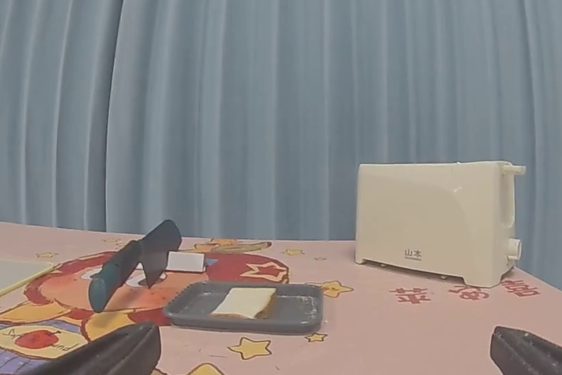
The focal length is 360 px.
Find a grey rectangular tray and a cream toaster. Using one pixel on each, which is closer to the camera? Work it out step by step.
Grey rectangular tray: at (298, 304), depth: about 37.3 cm
Cream toaster: at (444, 220), depth: about 45.3 cm
Depths: 37.3 < 45.3
Answer: grey rectangular tray
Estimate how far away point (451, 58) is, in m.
1.24
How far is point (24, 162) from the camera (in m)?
1.22
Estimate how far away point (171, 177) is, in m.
1.24
